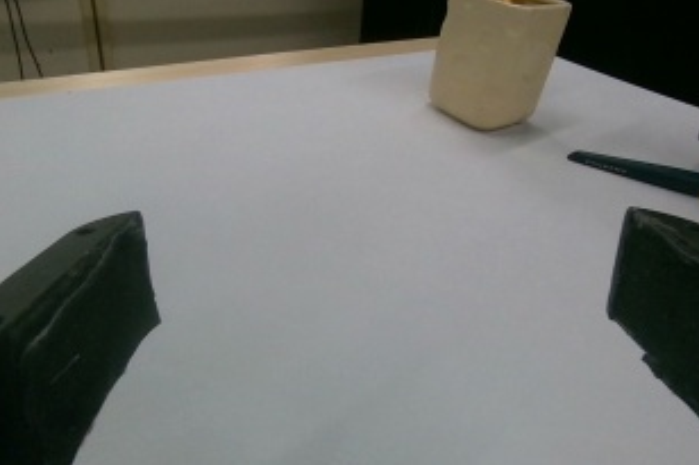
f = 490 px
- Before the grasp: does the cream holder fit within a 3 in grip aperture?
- no
